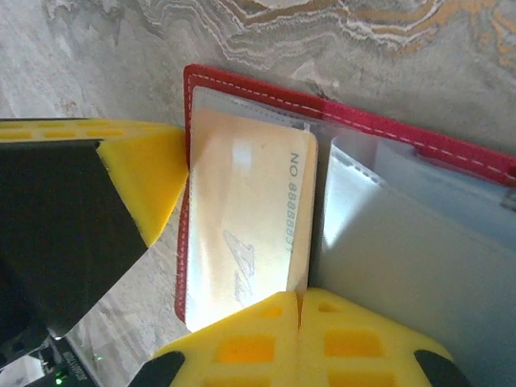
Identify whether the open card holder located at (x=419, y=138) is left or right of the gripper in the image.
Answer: right
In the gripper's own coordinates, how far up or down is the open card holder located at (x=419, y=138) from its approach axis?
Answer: up by 45 millimeters
